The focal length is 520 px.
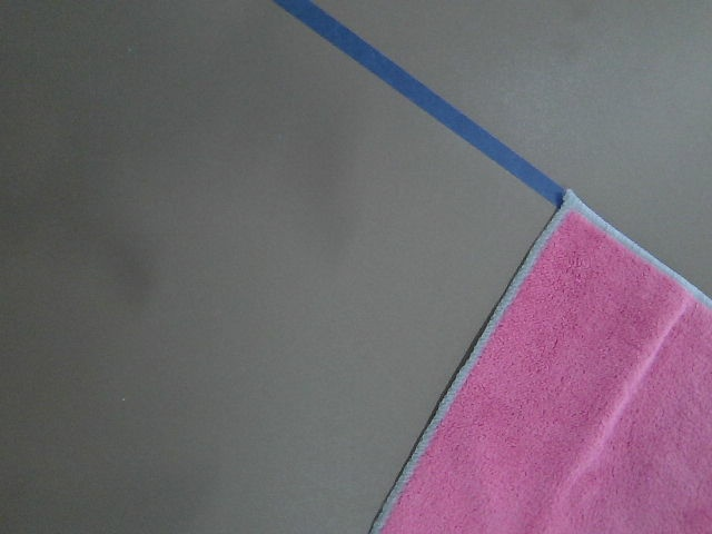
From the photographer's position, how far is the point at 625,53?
0.28 meters

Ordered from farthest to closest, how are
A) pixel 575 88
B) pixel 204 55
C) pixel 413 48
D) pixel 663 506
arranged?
pixel 663 506 > pixel 575 88 > pixel 413 48 > pixel 204 55

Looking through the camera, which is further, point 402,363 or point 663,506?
point 663,506

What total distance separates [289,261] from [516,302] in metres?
0.12

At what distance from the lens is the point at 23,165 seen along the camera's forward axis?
0.695ft

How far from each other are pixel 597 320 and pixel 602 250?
0.04 m

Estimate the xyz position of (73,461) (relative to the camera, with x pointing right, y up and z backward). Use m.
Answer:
(-0.125, -0.085, -0.228)

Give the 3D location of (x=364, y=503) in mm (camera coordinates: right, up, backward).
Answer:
(4, -121, -267)

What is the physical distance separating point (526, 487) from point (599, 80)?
0.23 m

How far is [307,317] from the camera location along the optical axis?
25.0 cm

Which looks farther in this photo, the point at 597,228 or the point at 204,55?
the point at 597,228

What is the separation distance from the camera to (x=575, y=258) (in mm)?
286

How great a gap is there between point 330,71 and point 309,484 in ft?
0.66

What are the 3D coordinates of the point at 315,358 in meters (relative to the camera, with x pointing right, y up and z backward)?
(-0.020, -0.044, -0.253)

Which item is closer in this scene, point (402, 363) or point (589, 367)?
point (402, 363)

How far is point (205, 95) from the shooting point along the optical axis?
228 mm

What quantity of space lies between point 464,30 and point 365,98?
0.206 ft

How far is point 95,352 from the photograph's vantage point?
8.90 inches

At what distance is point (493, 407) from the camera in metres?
0.28

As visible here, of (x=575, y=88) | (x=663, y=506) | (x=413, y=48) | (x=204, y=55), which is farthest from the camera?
(x=663, y=506)

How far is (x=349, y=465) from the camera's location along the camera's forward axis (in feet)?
0.86

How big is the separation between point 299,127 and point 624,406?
24.3 cm

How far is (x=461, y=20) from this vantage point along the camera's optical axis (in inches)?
10.08
